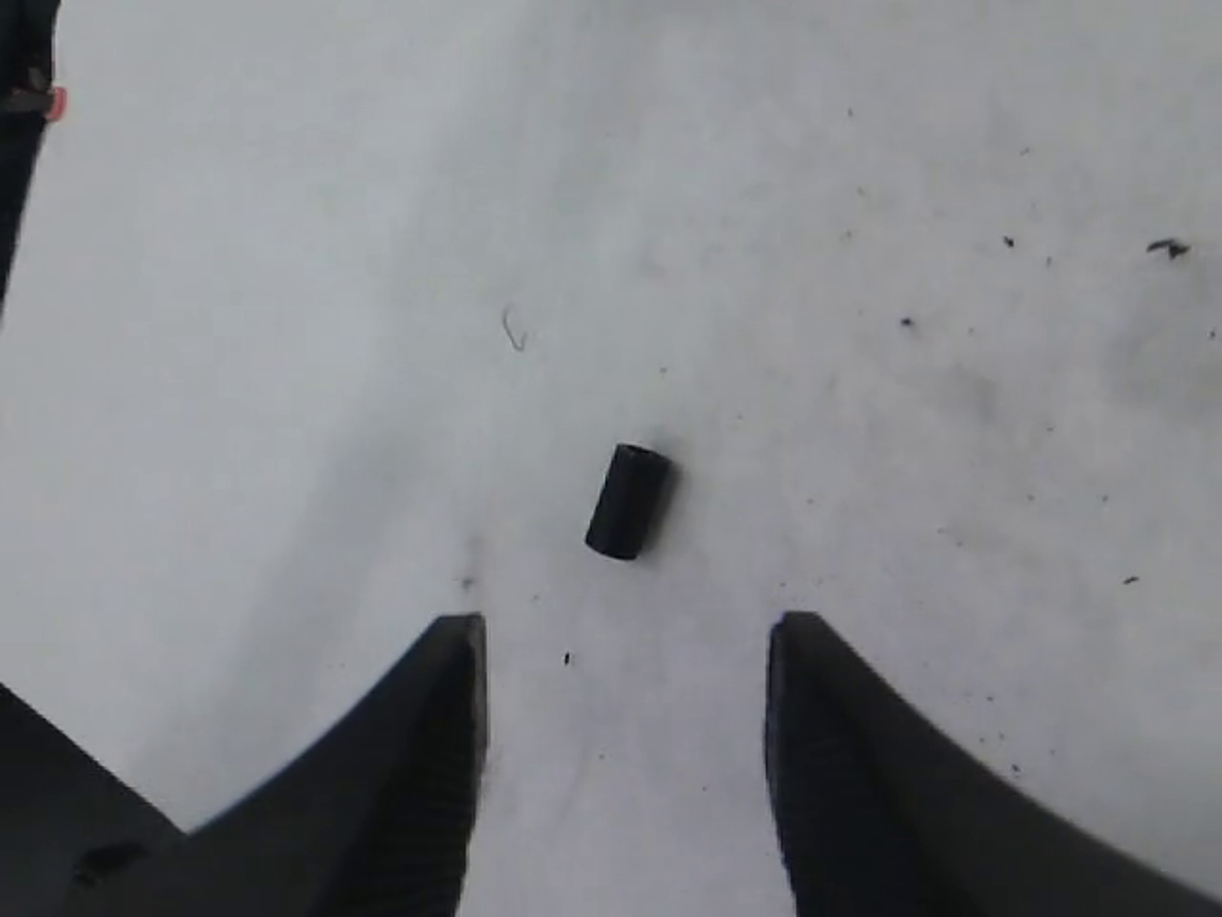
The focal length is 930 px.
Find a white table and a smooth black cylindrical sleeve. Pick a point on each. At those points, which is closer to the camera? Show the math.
White table: at (289, 287), depth ≈ 41.8 cm
Smooth black cylindrical sleeve: at (625, 501), depth ≈ 28.9 cm
Comparison: 28.9 < 41.8
Closer: smooth black cylindrical sleeve
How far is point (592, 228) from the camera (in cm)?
32.3
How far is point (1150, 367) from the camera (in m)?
0.224
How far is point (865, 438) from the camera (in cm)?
26.0
